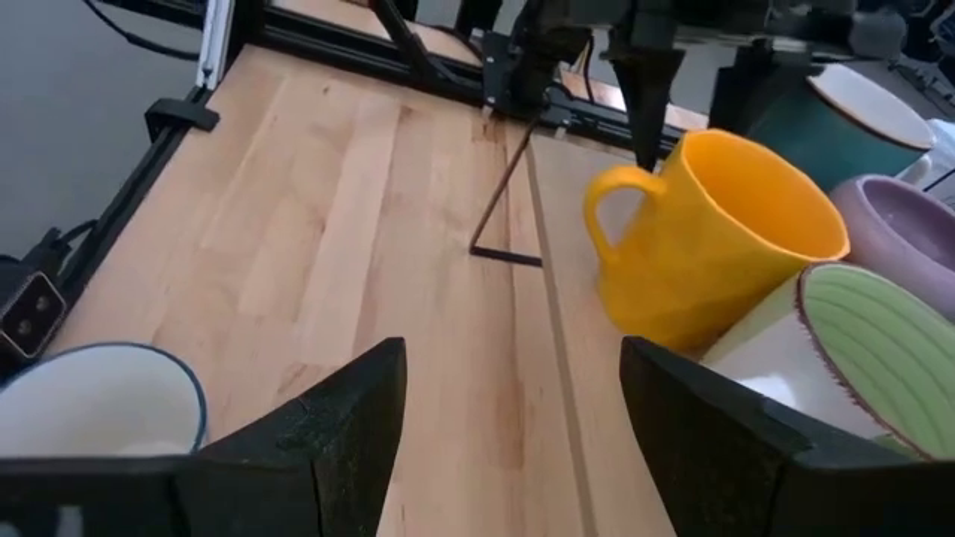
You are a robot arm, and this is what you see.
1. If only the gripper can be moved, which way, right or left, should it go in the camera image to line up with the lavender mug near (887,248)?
right
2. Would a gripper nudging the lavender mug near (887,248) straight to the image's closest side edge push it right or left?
right
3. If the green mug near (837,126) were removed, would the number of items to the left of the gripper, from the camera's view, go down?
no
